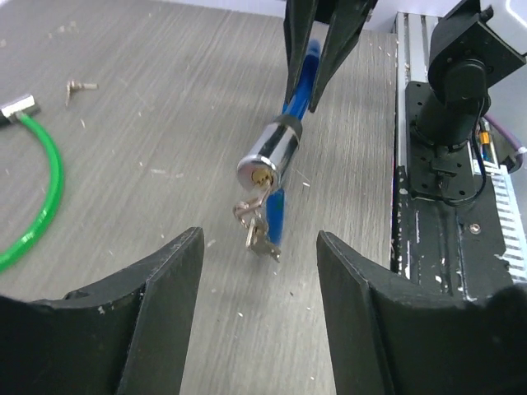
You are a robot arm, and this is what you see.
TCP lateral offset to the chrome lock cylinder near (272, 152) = right by 0.7 cm
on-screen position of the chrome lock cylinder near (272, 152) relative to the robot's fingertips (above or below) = above
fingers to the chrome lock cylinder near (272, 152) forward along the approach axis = 4.2 cm
